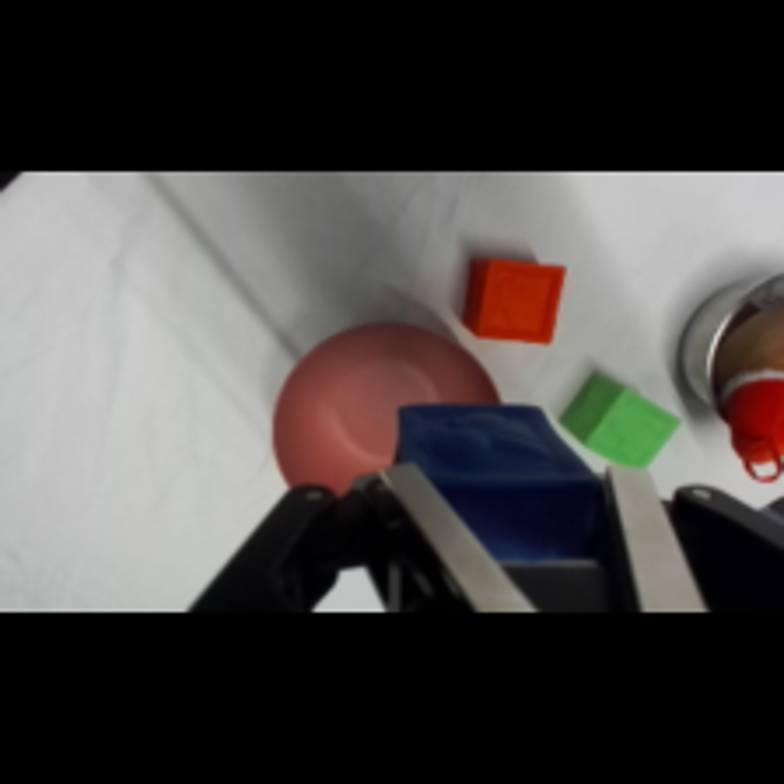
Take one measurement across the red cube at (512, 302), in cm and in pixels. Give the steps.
Real size ≈ 5.2 cm
Endpoints: (509, 337), (517, 260)
Apparent size = √((517 − 509)² + (337 − 260)²) = 77 px
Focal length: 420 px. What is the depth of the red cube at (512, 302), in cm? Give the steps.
Depth = focal length × real size ÷ apparent size = 420 × 5.2 ÷ 77 = 28.4 cm
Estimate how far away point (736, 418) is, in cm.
31.5
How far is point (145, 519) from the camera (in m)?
0.39
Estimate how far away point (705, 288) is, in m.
0.35
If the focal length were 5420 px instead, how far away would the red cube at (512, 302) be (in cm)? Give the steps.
Depth = focal length × real size ÷ apparent size = 5420 × 5.2 ÷ 77 = 366.0 cm
